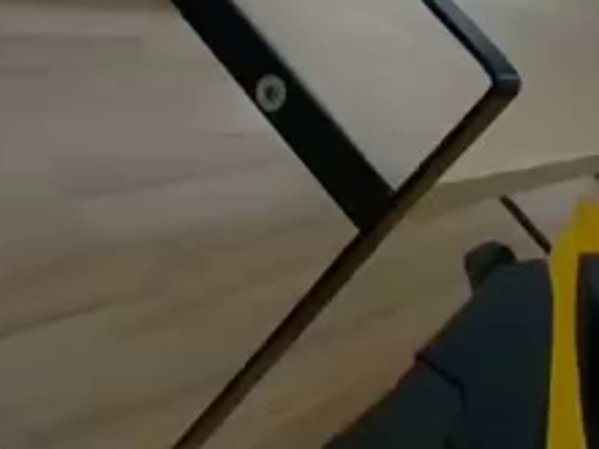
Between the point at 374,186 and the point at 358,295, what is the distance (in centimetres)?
24.0

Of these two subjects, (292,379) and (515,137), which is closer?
(515,137)

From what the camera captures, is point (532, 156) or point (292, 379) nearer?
point (532, 156)

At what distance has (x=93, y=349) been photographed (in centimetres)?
30.9

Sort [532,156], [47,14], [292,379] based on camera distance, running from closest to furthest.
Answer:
[532,156] < [292,379] < [47,14]

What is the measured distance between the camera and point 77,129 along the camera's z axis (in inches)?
14.92

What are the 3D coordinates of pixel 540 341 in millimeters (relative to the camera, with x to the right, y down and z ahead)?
(21, 11, 77)

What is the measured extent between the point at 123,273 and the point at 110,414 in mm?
60

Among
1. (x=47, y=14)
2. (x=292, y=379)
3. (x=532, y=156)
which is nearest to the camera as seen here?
(x=532, y=156)

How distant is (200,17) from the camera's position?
20.1 cm

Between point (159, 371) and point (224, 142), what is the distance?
0.15m

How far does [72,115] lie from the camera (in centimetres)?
38.3

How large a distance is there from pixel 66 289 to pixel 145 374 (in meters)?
0.04

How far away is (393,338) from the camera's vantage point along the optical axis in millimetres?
407

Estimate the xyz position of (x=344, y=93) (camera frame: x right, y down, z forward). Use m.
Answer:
(0.010, -0.029, 0.196)

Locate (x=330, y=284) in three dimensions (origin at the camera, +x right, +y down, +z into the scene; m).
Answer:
(0.007, 0.012, 0.188)

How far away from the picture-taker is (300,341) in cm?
37.0

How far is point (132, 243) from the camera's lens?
1.156 ft

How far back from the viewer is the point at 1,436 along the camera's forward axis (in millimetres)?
271

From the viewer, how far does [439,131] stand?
21.2cm

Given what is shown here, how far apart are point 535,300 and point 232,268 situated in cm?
29.3

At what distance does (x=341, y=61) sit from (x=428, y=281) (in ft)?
0.87
